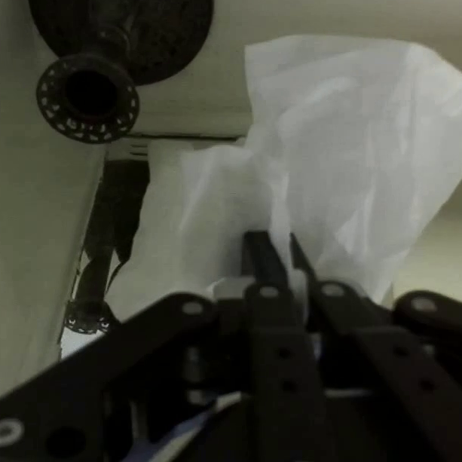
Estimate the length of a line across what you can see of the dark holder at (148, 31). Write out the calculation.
Real size ≈ 9.1 cm
Endpoints: (39, 31), (208, 31)
Apparent size = 208 − 39 = 169 px
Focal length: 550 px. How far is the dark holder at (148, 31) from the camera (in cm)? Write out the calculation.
Depth = focal length × real size / apparent size = 550 × 9.1 / 169 = 29.6 cm
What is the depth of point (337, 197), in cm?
16.1
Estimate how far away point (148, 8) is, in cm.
28.4
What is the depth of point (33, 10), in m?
0.294
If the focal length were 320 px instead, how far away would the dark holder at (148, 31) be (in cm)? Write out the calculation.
Depth = focal length × real size / apparent size = 320 × 9.1 / 169 = 17.2 cm
